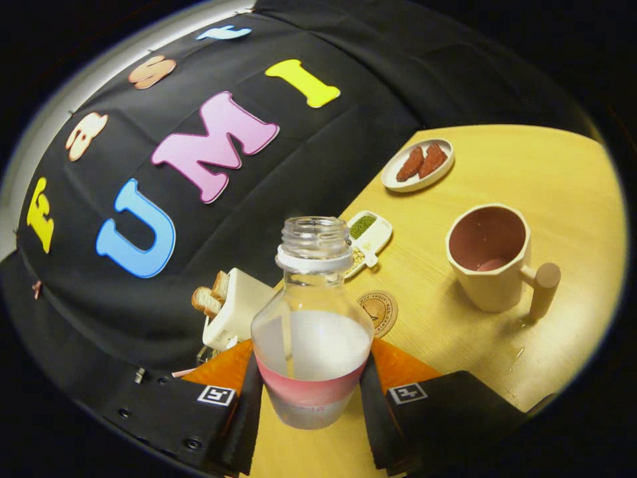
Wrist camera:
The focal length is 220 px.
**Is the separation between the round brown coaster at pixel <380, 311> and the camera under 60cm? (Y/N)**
Y

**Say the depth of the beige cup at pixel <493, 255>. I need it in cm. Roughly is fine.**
It's 20cm away.

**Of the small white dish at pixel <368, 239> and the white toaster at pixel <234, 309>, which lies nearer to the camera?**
Going with the white toaster.

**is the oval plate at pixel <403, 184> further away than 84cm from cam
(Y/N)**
N

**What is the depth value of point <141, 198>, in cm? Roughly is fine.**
About 51cm.

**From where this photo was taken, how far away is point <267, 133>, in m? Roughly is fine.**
Around 0.60m.

